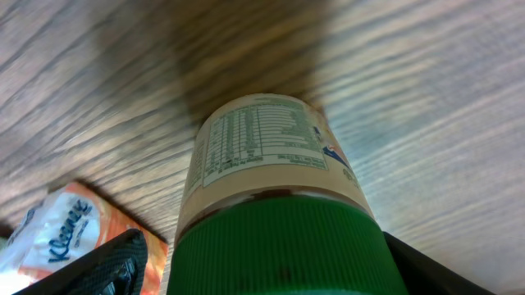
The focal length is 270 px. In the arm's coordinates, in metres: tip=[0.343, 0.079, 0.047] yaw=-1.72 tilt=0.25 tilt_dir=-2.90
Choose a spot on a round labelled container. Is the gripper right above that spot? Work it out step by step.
Round labelled container: pixel (280, 233)
Where the gripper would land: (251, 151)
Error right in the image ≈ 0.002 m
Error up in the image ≈ 0.032 m, after correcting for the viewing angle (in raw pixels, the point is below the landing spot)
Image right, in the arm's axes = (cos(yaw), sin(yaw)) = (cos(-1.72), sin(-1.72)) = (-0.149, -0.989)
Image up, in the arm's axes = (-sin(yaw), cos(yaw)) = (0.989, -0.149)
Move = error right · image right + error up · image up = 0.002 · (-0.149, -0.989) + 0.032 · (0.989, -0.149) = (0.031, -0.007) m
New position = tip + move = (0.343, 0.079) + (0.031, -0.007) = (0.374, 0.072) m
Distance to move = √(0.031² + (-0.007)²) = 0.032 m
Lined up (within 0.02 m)? 0.032 ≥ 0.02, so no
